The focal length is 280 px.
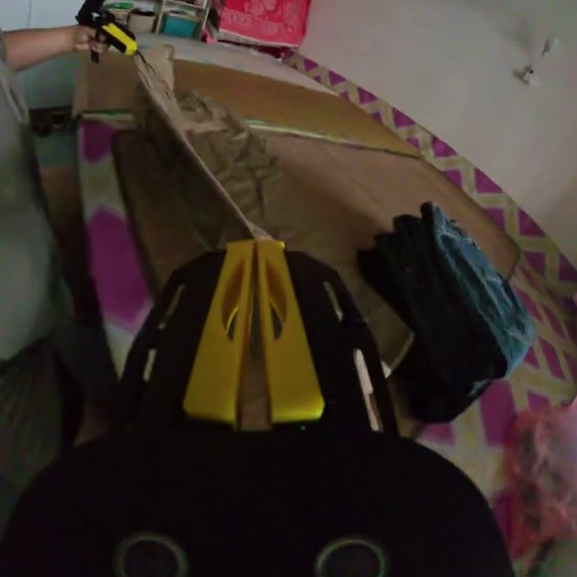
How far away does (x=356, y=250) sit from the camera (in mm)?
635

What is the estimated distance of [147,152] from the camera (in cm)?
54.0

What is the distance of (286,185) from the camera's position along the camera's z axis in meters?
0.687

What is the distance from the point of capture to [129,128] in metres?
0.565

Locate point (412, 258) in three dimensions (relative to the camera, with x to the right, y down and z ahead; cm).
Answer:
(22.9, -5.0, 49.1)

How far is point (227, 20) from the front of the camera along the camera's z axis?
5.600 ft

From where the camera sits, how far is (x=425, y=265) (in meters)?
0.474

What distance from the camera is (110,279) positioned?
356 millimetres

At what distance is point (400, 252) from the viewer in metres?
0.508

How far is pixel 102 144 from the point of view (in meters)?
0.498
